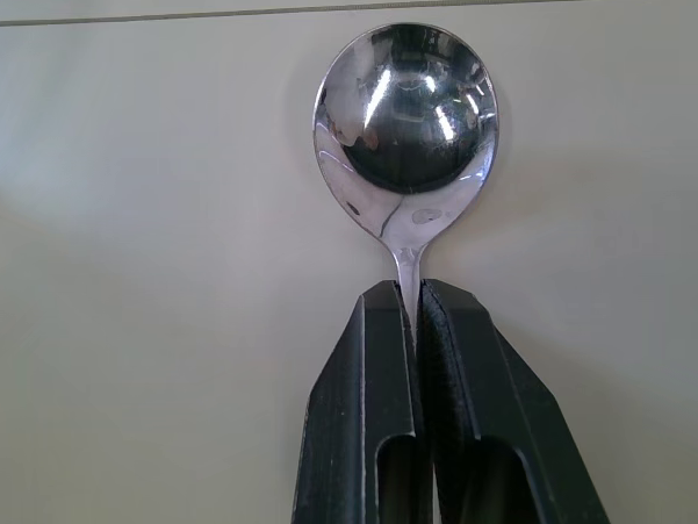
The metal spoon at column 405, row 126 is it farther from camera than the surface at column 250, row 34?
Nope.
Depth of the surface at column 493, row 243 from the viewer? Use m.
0.104 m.
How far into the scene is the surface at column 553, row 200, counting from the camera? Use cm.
10.7 cm.
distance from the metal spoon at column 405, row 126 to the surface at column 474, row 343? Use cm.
5.6 cm.
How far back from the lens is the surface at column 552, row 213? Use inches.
4.2 in.
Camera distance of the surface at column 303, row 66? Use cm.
13.1 cm.
